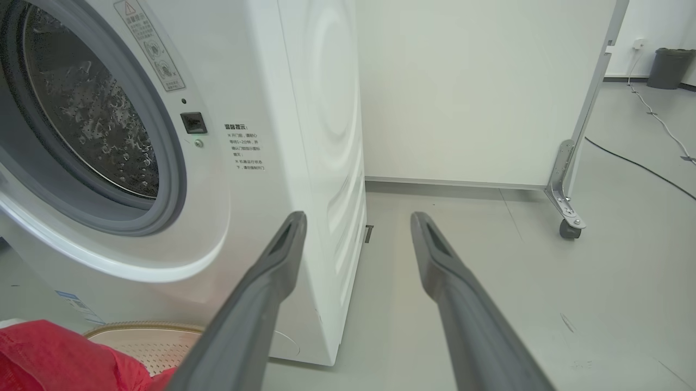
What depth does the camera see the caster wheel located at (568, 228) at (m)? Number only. 0.685
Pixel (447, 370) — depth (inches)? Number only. 18.2
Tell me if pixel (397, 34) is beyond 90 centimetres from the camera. no
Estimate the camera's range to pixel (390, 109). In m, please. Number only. 0.772
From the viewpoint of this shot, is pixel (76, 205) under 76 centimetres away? yes
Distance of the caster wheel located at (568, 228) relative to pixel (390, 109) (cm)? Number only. 57.7
